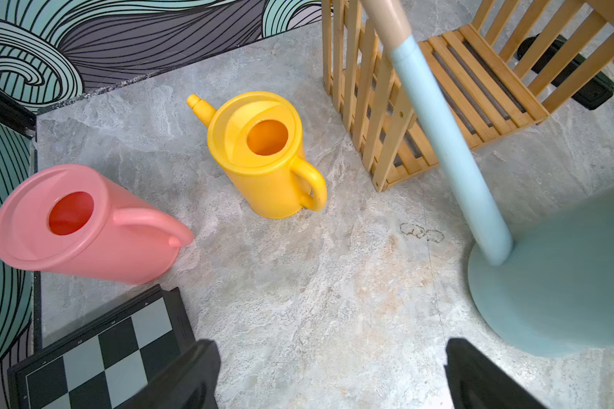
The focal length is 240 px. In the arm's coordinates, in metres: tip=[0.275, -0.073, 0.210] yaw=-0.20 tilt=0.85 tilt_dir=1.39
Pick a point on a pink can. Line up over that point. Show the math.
Pink can: at (87, 227)
Spot straight below the gripper: (334, 328)
Error right in the picture ≈ -0.211 m
Error up in the picture ≈ 0.079 m
Picture right, in the arm's axes = (cos(yaw), sin(yaw)) = (cos(-0.20), sin(-0.20)) = (0.980, -0.199)
Picture up, in the arm's axes = (-sin(yaw), cos(yaw)) = (0.199, 0.980)
Move = error right · picture right + error up · picture up = -0.211 · (0.980, -0.199) + 0.079 · (0.199, 0.980) = (-0.191, 0.119) m
Target = tip + move = (0.275, -0.073) + (-0.191, 0.119) = (0.084, 0.046) m
Length of the move = √((-0.191)² + 0.119²) = 0.225 m
Lined up before the move (within 0.02 m)? 0.225 ≥ 0.02, so no
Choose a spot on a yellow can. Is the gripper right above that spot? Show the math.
Yellow can: at (267, 158)
Spot straight below the gripper: (334, 328)
Error right in the picture ≈ -0.062 m
Error up in the picture ≈ 0.144 m
Picture right, in the arm's axes = (cos(yaw), sin(yaw)) = (cos(-0.20), sin(-0.20)) = (0.980, -0.199)
Picture up, in the arm's axes = (-sin(yaw), cos(yaw)) = (0.199, 0.980)
Move = error right · picture right + error up · picture up = -0.062 · (0.980, -0.199) + 0.144 · (0.199, 0.980) = (-0.032, 0.153) m
Target = tip + move = (0.275, -0.073) + (-0.032, 0.153) = (0.243, 0.080) m
Length of the move = √((-0.032)² + 0.153²) = 0.156 m
Lined up (within 0.02 m)? 0.156 ≥ 0.02, so no
